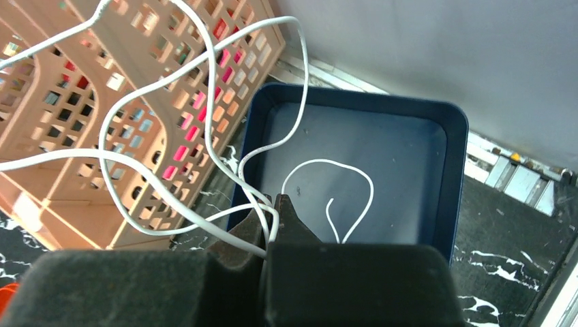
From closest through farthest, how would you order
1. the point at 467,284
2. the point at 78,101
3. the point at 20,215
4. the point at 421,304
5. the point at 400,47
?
1. the point at 421,304
2. the point at 400,47
3. the point at 467,284
4. the point at 20,215
5. the point at 78,101

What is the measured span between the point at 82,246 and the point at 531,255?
440mm

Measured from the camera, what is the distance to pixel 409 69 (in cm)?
25.6

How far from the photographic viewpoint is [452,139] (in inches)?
10.42

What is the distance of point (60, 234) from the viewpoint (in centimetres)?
29.0

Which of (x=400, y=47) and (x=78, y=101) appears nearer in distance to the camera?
(x=400, y=47)

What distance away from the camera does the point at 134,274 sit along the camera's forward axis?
31 millimetres

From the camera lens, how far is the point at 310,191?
30.2 cm

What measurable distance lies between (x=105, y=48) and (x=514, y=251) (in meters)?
0.349

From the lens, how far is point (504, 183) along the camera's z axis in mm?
284

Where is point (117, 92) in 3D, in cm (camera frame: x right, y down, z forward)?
(-15.7, -6.7, 26.8)

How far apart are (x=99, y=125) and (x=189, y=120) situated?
91mm

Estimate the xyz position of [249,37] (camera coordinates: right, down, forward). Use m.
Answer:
(-0.037, -0.121, 0.276)

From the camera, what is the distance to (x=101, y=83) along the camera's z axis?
249mm

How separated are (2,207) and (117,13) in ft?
1.027

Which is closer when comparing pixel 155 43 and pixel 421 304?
pixel 421 304

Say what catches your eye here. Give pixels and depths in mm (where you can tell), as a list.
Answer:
- navy tray (361,105): 282 mm
- thin white cable (327,161)
- peach mesh file rack (68,102)

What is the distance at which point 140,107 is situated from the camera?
1.009ft
